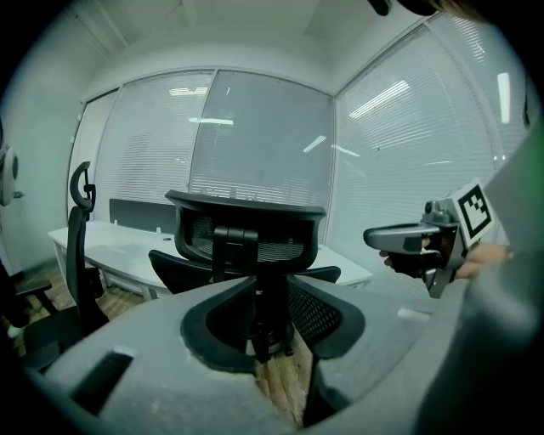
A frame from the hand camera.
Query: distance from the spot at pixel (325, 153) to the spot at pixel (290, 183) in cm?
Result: 49.1
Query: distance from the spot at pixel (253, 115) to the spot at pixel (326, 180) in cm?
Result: 88.3
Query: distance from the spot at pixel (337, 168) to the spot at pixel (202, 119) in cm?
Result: 126.4
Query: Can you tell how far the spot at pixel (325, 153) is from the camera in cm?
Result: 111.3
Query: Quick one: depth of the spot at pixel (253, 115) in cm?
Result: 93.5
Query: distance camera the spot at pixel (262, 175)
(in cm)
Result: 101.9
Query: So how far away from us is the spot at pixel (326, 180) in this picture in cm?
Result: 114.6
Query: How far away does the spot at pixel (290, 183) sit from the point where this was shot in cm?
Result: 107.6
